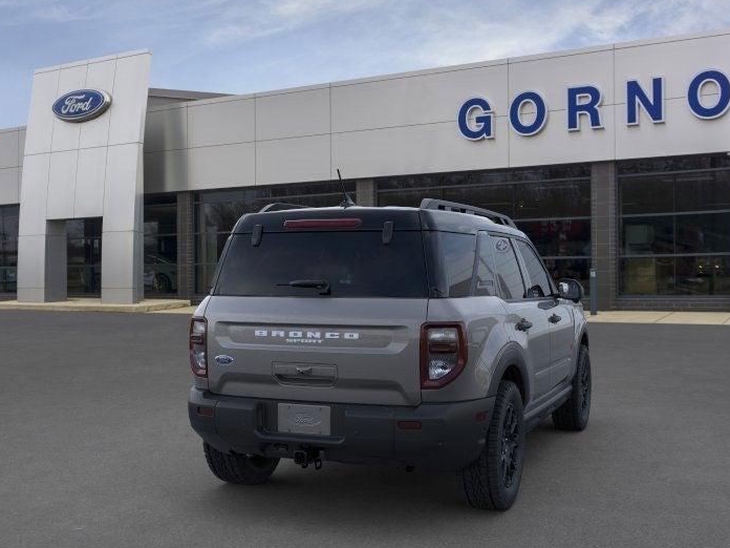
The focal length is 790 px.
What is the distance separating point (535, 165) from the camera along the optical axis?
22.1 meters

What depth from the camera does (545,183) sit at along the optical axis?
22.3m

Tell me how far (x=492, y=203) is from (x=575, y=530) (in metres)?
19.1

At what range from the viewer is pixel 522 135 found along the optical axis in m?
22.0

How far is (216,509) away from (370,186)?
20.1 meters

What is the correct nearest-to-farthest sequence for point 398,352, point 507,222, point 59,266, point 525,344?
point 398,352 → point 525,344 → point 507,222 → point 59,266

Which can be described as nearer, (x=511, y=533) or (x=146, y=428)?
(x=511, y=533)

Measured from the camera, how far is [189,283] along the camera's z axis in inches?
1096

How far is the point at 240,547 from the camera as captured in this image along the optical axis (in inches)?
167

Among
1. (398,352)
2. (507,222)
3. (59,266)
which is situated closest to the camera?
(398,352)

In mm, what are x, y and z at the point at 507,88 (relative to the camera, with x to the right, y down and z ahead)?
(4021, -5237, 22159)

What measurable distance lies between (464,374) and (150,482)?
250cm

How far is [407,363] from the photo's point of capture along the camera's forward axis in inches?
171

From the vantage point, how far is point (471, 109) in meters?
22.7

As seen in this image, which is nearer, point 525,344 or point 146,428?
point 525,344

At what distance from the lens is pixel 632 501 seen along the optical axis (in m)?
4.94

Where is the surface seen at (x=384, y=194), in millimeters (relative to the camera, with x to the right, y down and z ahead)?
(610, -2488, 24655)

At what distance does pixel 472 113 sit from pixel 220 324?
19.0m

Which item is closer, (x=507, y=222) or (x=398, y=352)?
(x=398, y=352)

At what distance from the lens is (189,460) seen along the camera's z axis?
6.09 metres

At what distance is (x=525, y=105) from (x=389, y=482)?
18095 mm

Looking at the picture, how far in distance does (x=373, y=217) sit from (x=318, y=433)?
4.26 feet

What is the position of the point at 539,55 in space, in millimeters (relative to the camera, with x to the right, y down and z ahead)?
(4854, -6078, 21758)
